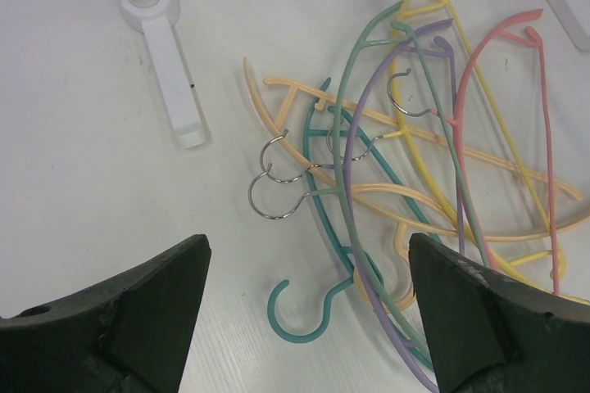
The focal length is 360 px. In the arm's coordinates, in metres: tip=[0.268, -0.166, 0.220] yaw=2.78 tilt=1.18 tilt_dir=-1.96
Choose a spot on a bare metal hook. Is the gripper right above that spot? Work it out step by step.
Bare metal hook: pixel (400, 74)
Spot straight below the gripper: (295, 277)
Offset right in the image ≈ 0.119 m
Offset up in the image ≈ 0.228 m
Image right, in the arm's axes = (cos(yaw), sin(yaw)) = (cos(2.78), sin(2.78)) = (-0.935, 0.354)
Image up, in the arm's axes = (-sin(yaw), cos(yaw)) = (-0.354, -0.935)
Move = offset right × image right + offset up × image up = 0.119 × (-0.935, 0.354) + 0.228 × (-0.354, -0.935) = (-0.192, -0.171) m
Target = tip + move = (0.268, -0.166) + (-0.192, -0.171) = (0.076, -0.337) m
Length of the move = √((-0.192)² + (-0.171)²) = 0.257 m
Lined up (within 0.02 m)? 0.257 ≥ 0.02, so no
